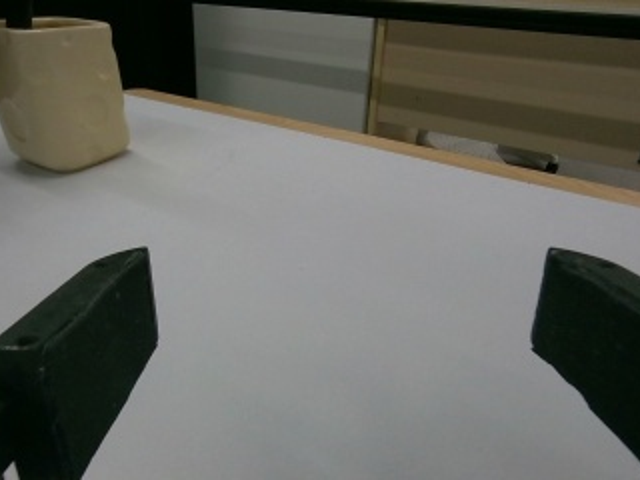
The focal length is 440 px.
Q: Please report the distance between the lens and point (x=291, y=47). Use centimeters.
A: The depth is 157.6cm.
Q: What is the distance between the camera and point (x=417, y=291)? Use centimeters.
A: Roughly 25.0cm from the viewpoint.
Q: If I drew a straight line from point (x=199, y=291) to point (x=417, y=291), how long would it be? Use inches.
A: ~4.8in
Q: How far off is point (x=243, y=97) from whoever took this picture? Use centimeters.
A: 177.2cm from the camera.
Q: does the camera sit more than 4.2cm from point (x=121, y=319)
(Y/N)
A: Y
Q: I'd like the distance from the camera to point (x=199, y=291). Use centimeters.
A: Somewhere near 23.8cm.
